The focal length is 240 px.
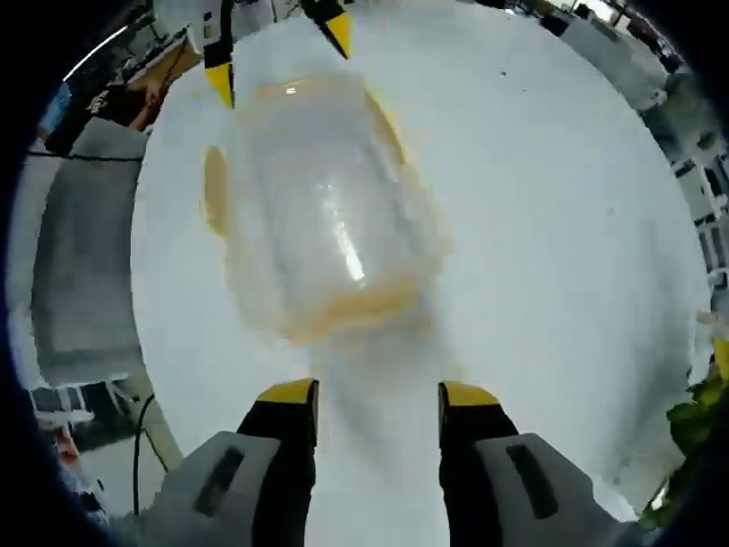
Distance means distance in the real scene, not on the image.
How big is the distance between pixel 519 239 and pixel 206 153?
35.3 centimetres

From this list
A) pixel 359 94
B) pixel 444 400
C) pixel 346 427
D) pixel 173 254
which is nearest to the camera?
pixel 444 400

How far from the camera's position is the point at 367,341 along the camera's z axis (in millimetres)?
171

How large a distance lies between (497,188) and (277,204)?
19.7 cm

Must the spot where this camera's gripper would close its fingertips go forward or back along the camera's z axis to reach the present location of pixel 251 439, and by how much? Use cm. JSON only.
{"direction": "back", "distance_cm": 7.0}

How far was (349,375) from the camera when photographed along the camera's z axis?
0.167 meters

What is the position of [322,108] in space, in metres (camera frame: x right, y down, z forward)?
(-0.056, -0.185, 0.213)

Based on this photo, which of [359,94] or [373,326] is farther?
[359,94]

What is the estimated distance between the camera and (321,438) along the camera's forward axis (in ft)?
0.520

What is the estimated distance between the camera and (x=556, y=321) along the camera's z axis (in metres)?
0.164

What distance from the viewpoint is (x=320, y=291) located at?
7.03 inches

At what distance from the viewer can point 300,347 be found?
0.564ft

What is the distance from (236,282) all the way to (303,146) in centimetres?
14.2

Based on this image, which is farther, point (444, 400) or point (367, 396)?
point (367, 396)

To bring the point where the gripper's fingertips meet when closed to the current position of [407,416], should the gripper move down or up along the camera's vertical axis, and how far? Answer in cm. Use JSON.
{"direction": "down", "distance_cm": 4.9}

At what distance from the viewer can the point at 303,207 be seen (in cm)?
19.1

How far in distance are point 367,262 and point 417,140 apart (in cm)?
12.8

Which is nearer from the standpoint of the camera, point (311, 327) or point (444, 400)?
point (444, 400)

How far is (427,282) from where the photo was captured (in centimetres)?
17.6

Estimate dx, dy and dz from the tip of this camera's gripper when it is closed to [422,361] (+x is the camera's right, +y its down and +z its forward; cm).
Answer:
(2.4, 0.6, 3.8)

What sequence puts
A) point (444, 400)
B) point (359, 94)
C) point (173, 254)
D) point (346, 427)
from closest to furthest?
1. point (444, 400)
2. point (346, 427)
3. point (173, 254)
4. point (359, 94)

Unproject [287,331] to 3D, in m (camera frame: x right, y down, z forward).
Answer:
(-0.066, 0.041, 0.174)

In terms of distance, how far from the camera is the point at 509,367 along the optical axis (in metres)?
0.161

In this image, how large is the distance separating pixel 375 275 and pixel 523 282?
0.122 meters

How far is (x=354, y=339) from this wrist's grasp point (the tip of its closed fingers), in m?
0.051

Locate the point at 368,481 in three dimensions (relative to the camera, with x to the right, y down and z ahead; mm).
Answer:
(-4, 172, 149)
